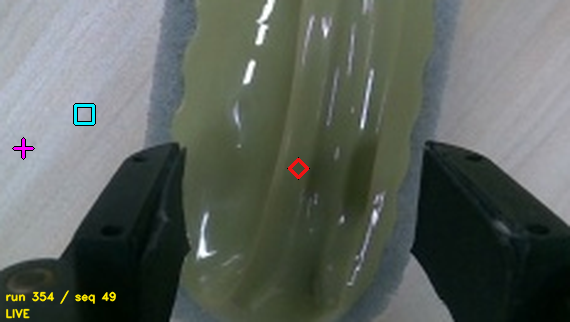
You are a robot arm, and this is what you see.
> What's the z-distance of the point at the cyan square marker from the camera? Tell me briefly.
155 mm from the camera.
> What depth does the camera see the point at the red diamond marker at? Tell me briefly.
Depth: 123 mm.
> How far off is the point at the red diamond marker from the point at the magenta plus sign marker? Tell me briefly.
Around 86 mm, point to point.
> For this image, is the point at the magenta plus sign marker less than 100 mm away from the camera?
No
